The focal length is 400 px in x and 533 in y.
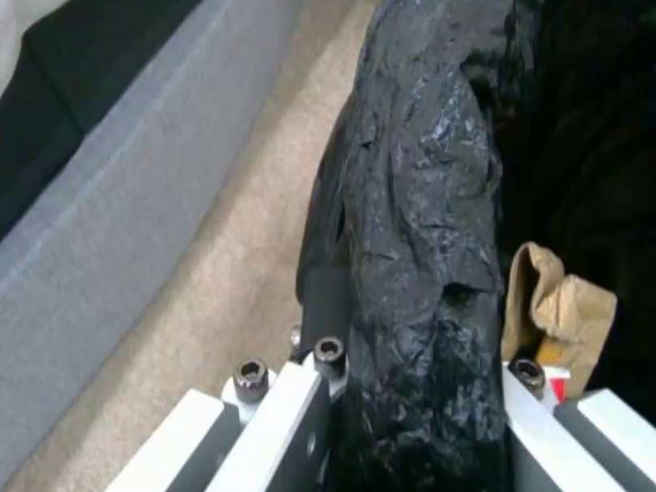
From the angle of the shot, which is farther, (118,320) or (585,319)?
(118,320)

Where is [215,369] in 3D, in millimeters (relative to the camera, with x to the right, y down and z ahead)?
(-141, 116, 492)

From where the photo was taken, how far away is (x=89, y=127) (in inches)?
16.09

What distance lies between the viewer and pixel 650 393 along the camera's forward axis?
8.40 inches

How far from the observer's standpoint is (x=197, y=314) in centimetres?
52.5

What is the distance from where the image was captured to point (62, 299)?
0.415 meters

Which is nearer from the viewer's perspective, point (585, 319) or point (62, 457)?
point (585, 319)

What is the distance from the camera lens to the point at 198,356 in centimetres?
50.0

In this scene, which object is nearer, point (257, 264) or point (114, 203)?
point (114, 203)

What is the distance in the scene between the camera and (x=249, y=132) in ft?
2.125

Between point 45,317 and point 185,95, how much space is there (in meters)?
0.240

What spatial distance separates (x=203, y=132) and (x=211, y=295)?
0.166 meters

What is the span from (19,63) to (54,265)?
14.7cm

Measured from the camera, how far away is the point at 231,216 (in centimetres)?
58.8

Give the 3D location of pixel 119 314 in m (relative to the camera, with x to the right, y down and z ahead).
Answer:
(-0.260, 0.065, 0.490)

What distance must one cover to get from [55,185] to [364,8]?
604mm

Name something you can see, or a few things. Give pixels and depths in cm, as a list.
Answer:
- paper bag (560, 313): 21.8 cm

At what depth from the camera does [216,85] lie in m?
0.537
